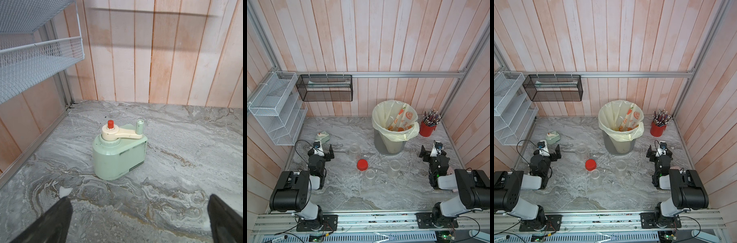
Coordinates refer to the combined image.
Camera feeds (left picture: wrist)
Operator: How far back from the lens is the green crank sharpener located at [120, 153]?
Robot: 7.8 in
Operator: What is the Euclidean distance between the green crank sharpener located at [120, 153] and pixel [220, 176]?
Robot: 7.2 in
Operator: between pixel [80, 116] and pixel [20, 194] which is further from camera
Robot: pixel [80, 116]
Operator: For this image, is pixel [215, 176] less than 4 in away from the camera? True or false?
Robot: false
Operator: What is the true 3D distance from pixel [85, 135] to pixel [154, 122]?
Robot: 6.9 in
